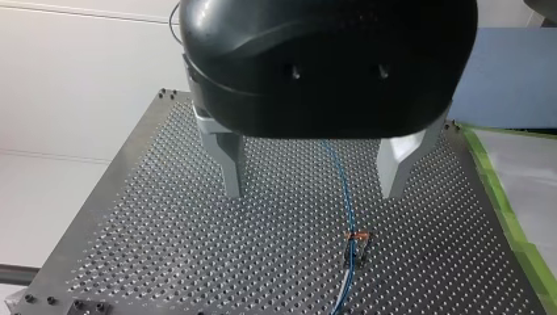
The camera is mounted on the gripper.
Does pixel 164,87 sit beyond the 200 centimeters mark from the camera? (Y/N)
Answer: N.
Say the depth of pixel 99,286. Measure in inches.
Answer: 23 inches.
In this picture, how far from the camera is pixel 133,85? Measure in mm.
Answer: 1631 millimeters.
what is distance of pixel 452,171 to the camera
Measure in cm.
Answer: 91 centimeters.
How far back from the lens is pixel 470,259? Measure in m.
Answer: 0.71 meters.
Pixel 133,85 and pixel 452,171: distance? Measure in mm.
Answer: 1275 millimeters.
